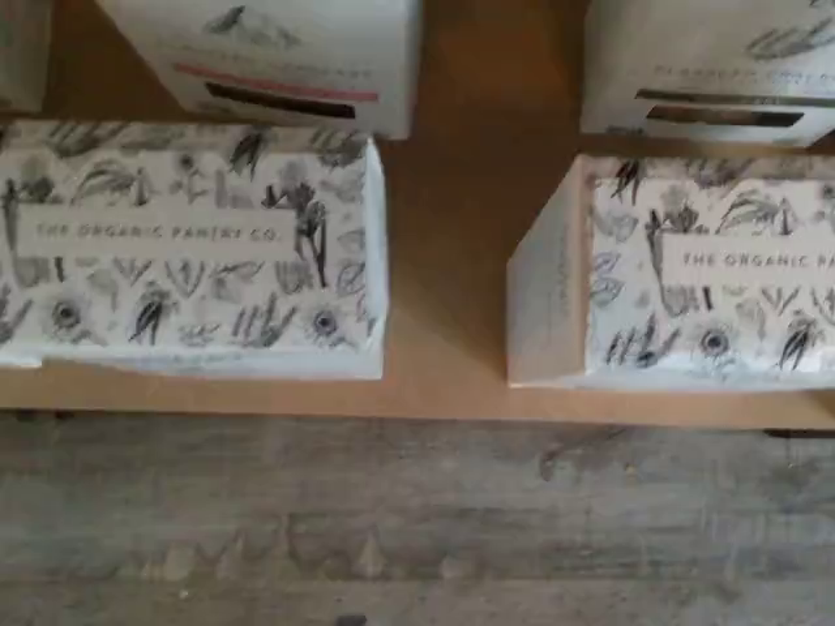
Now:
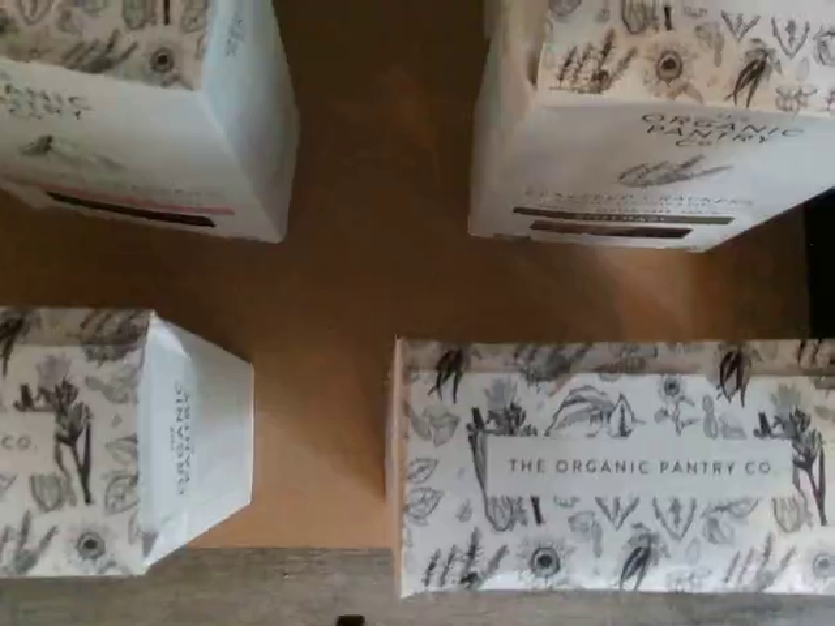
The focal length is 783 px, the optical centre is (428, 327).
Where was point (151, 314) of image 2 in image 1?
[367, 133]
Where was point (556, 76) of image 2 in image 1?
out of view
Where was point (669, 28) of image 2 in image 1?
out of view
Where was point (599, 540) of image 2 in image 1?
[763, 325]
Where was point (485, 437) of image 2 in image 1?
[662, 235]
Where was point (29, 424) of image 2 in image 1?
[274, 219]
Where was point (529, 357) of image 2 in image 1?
[699, 168]
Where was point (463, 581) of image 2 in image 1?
[641, 359]
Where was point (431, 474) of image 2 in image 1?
[613, 266]
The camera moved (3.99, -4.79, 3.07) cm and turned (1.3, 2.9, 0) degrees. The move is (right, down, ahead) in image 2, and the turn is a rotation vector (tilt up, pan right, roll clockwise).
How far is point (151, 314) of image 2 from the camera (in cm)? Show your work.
In image 1: (367, 133)
Lens distortion: small
Without the rotation = (367, 133) rotated by (-1.3, -2.9, 0) degrees = (327, 151)
Disparity in x = 327 - 151 = 176 px
Pixels from centre = 327 - 428 = -101 px
Depth = (focal length · move right - pixels from centre · move ahead) / disparity = (783 · 3.99 - (-101) · 3.07) / 176 = (3124.17 - (-310.07)) / 176 = 3434.24 / 176 = 19.5 cm
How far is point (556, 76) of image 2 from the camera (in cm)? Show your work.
In image 1: out of view, so can't triangulate
Depth by eye ≈ 22.2 cm
